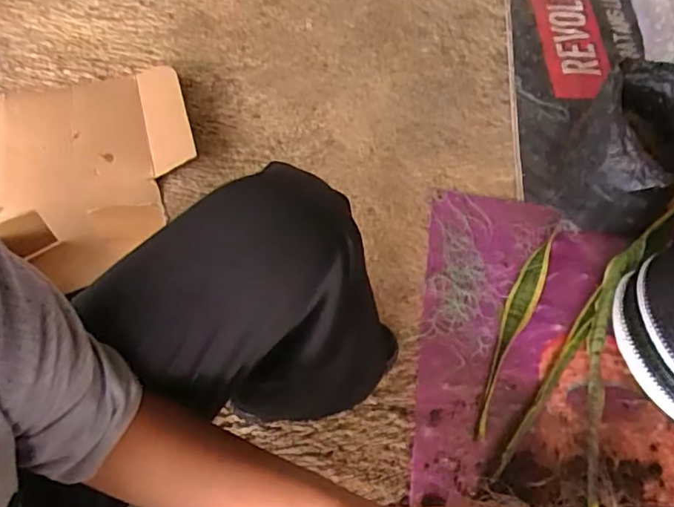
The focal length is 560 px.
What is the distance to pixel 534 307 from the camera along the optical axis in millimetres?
828

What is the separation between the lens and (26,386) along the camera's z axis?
0.300 m

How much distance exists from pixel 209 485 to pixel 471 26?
1.020 meters

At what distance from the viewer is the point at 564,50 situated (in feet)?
3.627

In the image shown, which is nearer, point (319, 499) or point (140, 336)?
point (319, 499)

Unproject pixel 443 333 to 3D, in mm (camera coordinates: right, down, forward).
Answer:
(155, 117, 813)

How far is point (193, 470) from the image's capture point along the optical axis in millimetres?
360

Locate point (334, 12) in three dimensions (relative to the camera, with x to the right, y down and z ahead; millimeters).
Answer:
(-4, -483, 1117)

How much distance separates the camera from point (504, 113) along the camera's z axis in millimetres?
1019

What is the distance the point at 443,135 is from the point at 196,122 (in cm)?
43.4

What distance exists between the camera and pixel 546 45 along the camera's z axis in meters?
1.114

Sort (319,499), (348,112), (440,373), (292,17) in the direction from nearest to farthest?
(319,499) < (440,373) < (348,112) < (292,17)

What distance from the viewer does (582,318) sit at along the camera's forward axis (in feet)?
2.704

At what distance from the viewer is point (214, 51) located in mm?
1054

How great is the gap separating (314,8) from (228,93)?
28.6 cm

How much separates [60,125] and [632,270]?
37.13 inches

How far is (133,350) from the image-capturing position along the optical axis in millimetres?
382

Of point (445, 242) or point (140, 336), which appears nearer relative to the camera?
point (140, 336)

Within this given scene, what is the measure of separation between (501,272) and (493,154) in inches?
9.29

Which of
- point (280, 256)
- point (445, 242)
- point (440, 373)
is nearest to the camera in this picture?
point (280, 256)

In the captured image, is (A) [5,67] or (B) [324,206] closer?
(B) [324,206]

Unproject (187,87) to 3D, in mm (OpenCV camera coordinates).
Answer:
(-270, -298, 1003)

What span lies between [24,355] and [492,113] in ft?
2.977
